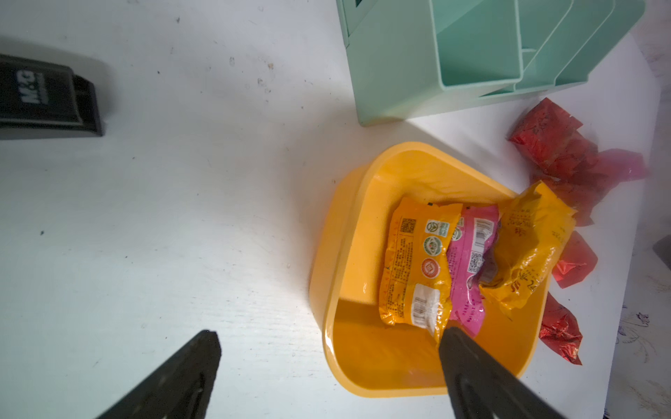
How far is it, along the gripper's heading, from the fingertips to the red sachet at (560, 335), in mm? 149 mm
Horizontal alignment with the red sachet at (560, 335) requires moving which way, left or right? right
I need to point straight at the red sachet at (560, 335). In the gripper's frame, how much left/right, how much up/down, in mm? right 313 mm, down 204 mm
